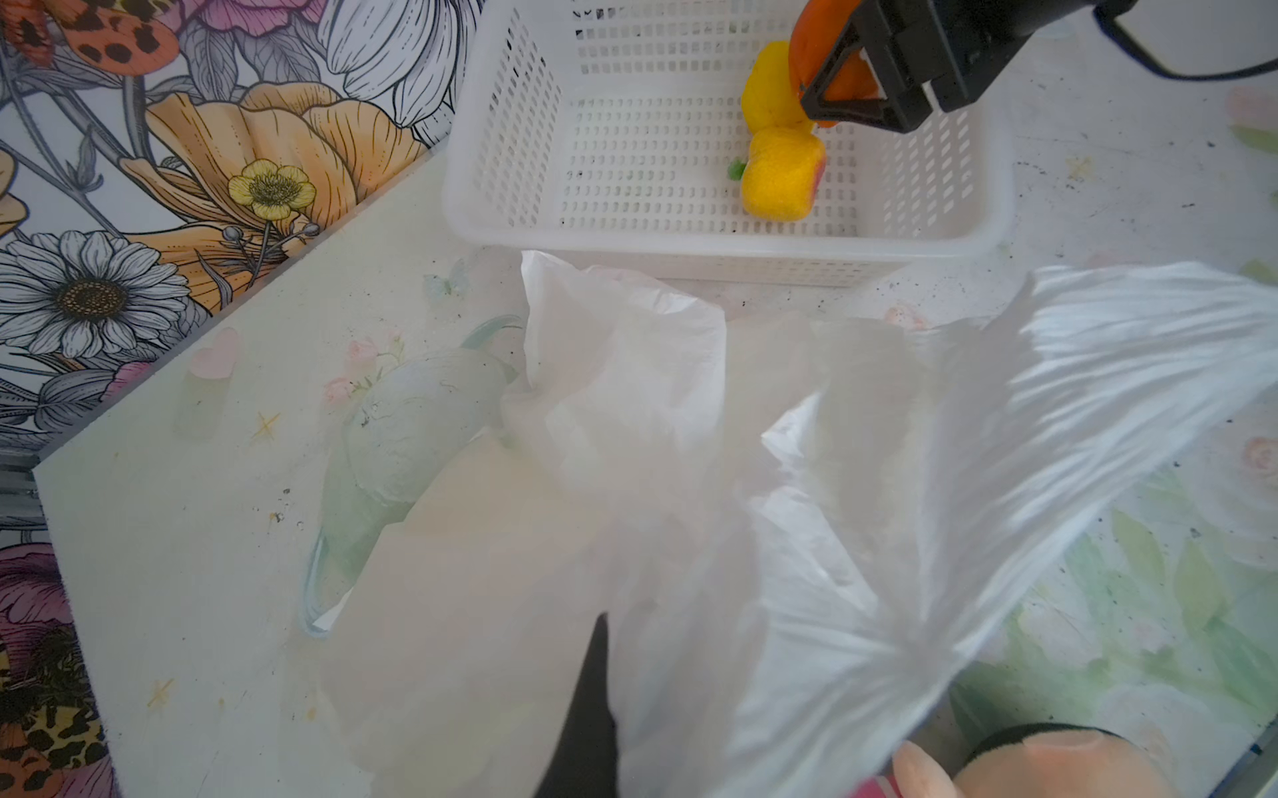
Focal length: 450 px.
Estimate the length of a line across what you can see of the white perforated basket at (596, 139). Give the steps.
Physical size ≈ 35.6 cm
Edge pixels: (453, 126), (1009, 151)
Size in pixels = √((1009 − 453)² + (151 − 126)²) = 557 px
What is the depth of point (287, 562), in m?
0.362
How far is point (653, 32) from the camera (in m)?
0.396
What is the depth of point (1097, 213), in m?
0.351
